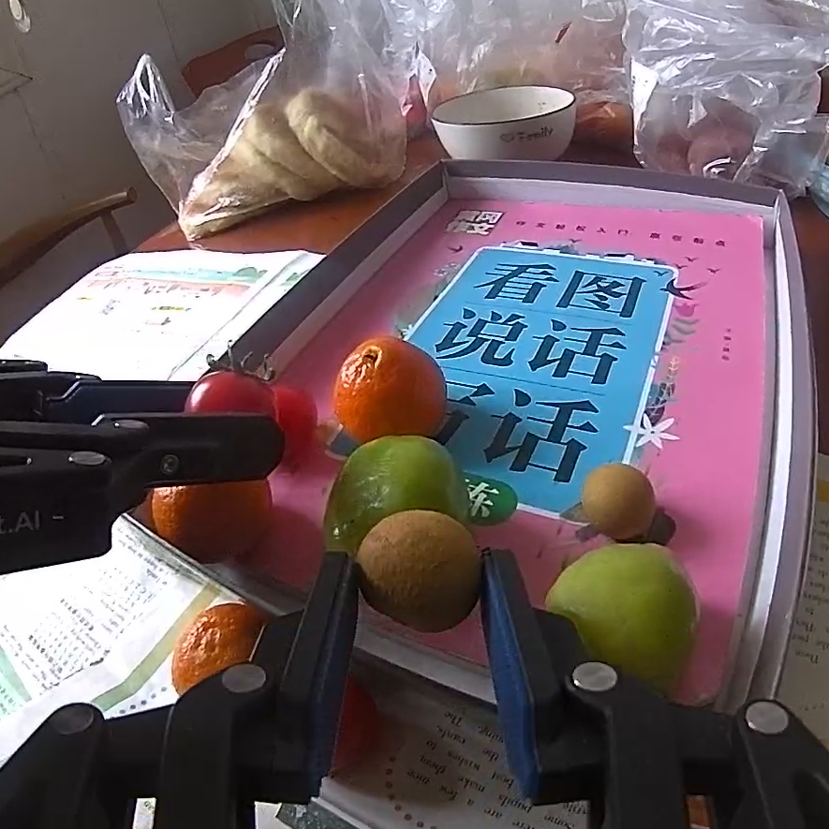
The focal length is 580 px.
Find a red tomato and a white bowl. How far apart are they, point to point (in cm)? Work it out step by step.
Red tomato: pixel (222, 388), depth: about 16.3 cm
White bowl: pixel (524, 125), depth: about 36.2 cm
Offset across the image: about 23.5 cm
Depth offset = 36.2 - 16.3 = 19.9 cm
Distance = sqrt(offset across the image^2 + depth offset^2) = sqrt(23.5^2 + 19.9^2) = 30.8 cm
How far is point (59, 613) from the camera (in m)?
0.203
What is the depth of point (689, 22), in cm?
28.1
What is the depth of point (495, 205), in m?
0.360
